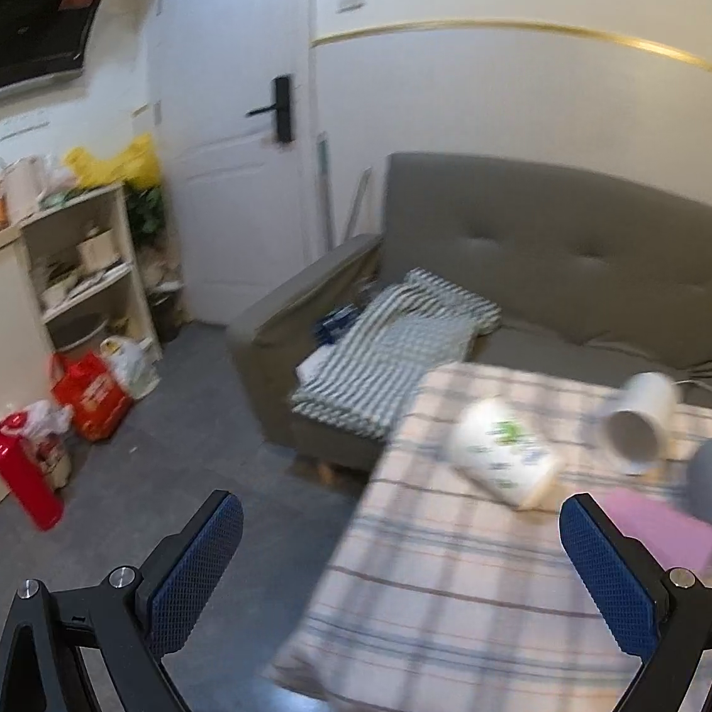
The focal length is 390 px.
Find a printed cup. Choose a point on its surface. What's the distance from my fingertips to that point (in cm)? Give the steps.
Where the fingertips would meet: at (400, 487), depth: about 13.1 cm
Printed cup: at (503, 452), depth: about 28.3 cm
Forward = object depth - fingertip depth = 28.3 - 13.1 = 15.2 cm
Right of the fingertips: about 7.8 cm
Down from the fingertips: about 1.5 cm
Distance = sqrt(forward^2 + right^2 + down^2) = sqrt(15.2^2 + 7.8^2 + 1.5^2) = 17.2 cm
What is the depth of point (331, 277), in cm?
93.2
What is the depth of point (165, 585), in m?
0.06
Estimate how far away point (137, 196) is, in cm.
120.4
